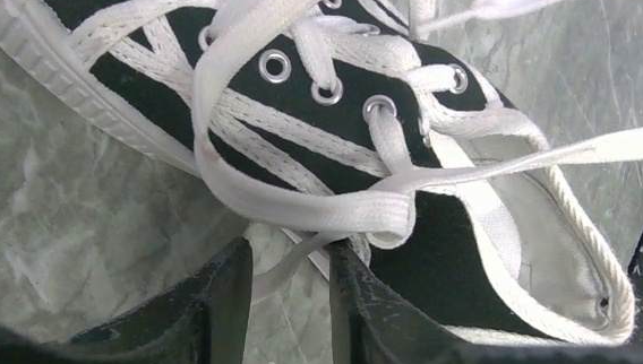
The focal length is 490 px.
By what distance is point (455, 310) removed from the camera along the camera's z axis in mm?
148

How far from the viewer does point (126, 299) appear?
5.95 inches

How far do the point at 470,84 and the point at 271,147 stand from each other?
0.057m

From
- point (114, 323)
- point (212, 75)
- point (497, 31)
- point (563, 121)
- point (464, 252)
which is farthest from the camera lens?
point (563, 121)

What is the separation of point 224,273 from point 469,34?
19.8cm

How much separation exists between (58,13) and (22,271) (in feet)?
0.240

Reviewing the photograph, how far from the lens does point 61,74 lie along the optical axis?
118mm

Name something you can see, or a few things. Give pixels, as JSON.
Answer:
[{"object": "white laces", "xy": [624, 149]}]

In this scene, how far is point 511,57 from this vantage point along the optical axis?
0.275 metres

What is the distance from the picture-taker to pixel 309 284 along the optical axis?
0.628 ft

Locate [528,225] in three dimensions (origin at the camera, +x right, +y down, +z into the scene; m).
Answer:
(0.073, 0.015, 0.173)

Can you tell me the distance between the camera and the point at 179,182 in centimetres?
16.2

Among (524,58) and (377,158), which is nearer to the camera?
(377,158)

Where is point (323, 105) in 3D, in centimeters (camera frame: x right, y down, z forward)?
(0.0, -1.9, 12.2)

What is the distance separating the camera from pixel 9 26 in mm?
113

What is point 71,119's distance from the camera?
5.67 inches

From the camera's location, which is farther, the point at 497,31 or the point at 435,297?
the point at 497,31

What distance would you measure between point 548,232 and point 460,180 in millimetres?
71
